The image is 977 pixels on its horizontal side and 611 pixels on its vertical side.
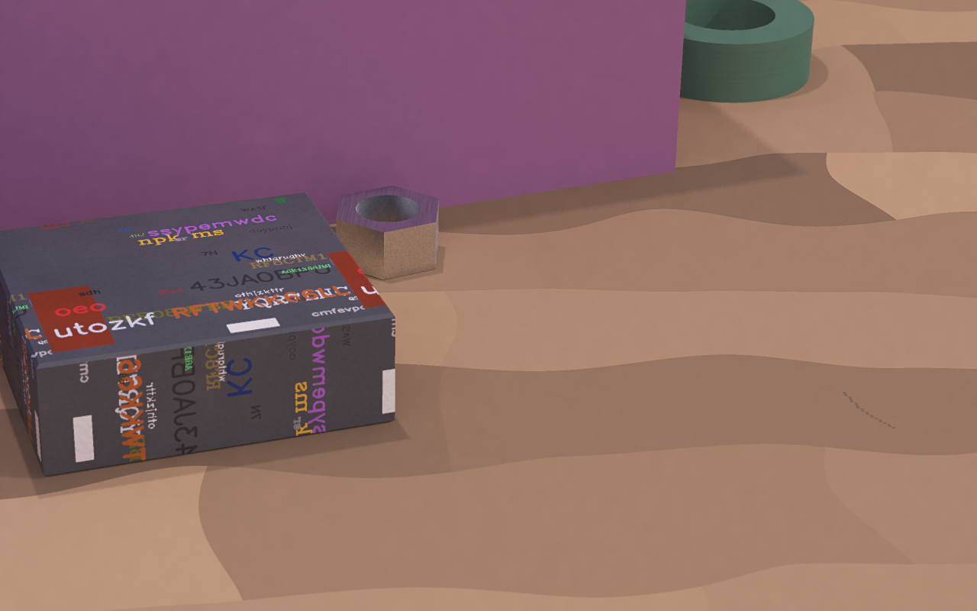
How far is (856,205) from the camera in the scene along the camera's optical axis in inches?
25.41

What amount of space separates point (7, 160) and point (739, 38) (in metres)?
0.24

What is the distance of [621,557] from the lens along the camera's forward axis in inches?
19.03

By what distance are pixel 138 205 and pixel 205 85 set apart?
0.04 meters

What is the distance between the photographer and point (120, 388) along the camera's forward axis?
0.50 meters

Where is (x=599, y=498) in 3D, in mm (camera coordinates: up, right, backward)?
(-42, 24, -504)

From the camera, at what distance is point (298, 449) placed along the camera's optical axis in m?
0.52

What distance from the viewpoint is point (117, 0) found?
575mm

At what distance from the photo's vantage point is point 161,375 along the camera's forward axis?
505 millimetres

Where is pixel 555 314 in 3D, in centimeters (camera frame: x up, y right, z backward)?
(-0.2, 1.7, -58.2)

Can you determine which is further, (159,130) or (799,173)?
(799,173)

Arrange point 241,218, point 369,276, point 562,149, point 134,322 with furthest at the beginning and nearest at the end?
point 562,149 > point 369,276 > point 241,218 > point 134,322

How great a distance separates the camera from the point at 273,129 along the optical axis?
23.91 inches

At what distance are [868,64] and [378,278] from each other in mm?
221

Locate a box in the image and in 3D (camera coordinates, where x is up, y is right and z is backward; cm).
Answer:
(189, 333), at (-0.6, -6.5, -50.8)

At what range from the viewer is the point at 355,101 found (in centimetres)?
61.3

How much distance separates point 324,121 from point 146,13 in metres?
0.06

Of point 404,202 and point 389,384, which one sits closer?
point 389,384
